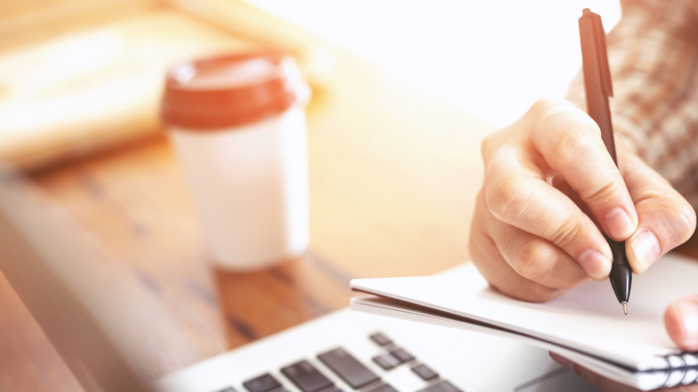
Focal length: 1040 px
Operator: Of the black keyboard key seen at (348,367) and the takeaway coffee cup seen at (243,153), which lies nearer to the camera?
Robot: The black keyboard key is in front.
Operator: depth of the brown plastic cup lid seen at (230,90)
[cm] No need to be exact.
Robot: Close to 59 centimeters.
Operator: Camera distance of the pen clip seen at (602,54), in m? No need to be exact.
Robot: Approximately 0.47 meters.
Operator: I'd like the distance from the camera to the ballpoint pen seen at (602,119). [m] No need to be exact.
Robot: About 0.47 meters from the camera.
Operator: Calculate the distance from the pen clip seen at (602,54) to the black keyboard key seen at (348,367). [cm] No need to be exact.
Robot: Just about 18 centimeters.
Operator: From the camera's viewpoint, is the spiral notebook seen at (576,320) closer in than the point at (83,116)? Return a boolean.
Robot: True
